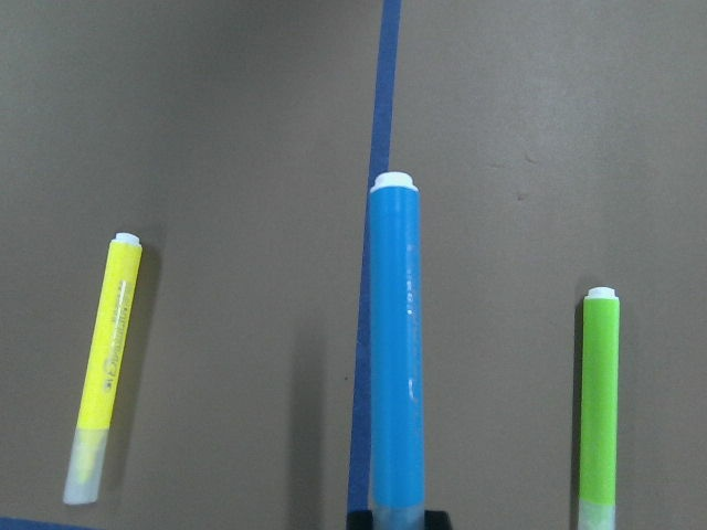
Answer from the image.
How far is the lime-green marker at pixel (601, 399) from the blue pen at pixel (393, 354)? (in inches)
A straight line from the lime-green marker at pixel (601, 399) to the blue pen would be 5.4 inches long.
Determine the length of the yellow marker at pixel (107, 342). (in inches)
The true length of the yellow marker at pixel (107, 342), not its pixel size, is 5.3 inches.
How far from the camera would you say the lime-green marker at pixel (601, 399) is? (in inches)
From the viewpoint of this photo, the lime-green marker at pixel (601, 399) is 9.2 inches away.
